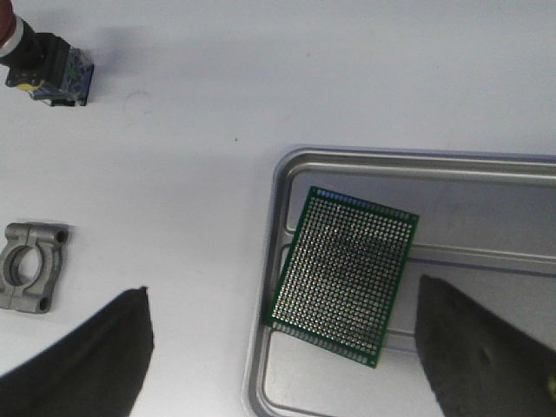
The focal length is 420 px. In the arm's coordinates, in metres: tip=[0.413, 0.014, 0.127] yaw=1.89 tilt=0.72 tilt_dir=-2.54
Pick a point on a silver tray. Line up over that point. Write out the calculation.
Silver tray: at (485, 238)
Spot straight below the gripper: (333, 325)
Gap right in the image ~ 0.077 m
Gap up in the image ~ 0.039 m
Image right, in the arm's axes = (cos(yaw), sin(yaw)) = (cos(1.89), sin(1.89)) = (-0.314, 0.949)
Image up, in the arm's axes = (-sin(yaw), cos(yaw)) = (-0.949, -0.314)
Move = gap right * image right + gap up * image up = 0.077 * (-0.314, 0.949) + 0.039 * (-0.949, -0.314) = (-0.061, 0.061) m
New position = tip + move = (0.413, 0.014) + (-0.061, 0.061) = (0.352, 0.075) m
Distance to move = sqrt((-0.061)**2 + 0.061**2) = 0.086 m
Lined up to begin with (within 0.02 m)? 0.086 >= 0.02, so no
